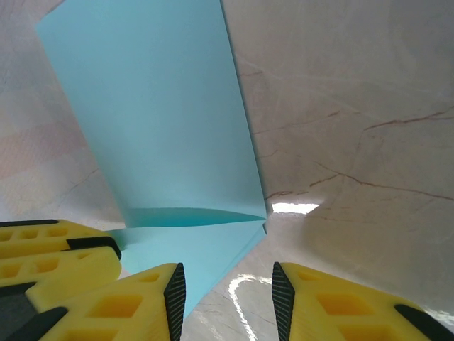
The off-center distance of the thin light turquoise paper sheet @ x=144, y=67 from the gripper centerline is 3 centimetres left.
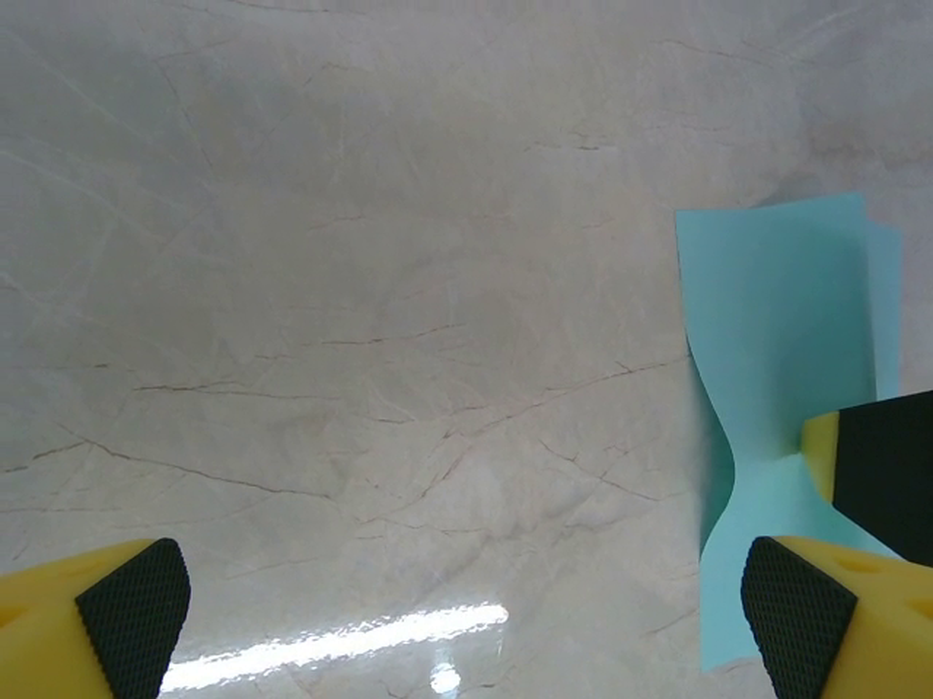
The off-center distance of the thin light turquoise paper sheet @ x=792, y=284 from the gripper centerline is 15 centimetres right.
